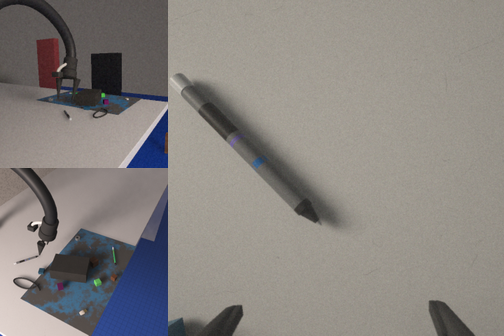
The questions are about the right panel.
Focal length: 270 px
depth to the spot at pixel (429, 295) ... 15.0 cm
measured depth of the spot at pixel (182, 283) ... 16.3 cm
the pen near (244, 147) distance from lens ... 16.1 cm
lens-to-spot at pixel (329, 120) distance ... 16.9 cm
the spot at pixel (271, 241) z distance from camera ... 16.2 cm
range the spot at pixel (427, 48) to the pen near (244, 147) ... 13.0 cm
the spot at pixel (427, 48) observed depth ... 17.0 cm
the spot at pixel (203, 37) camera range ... 18.4 cm
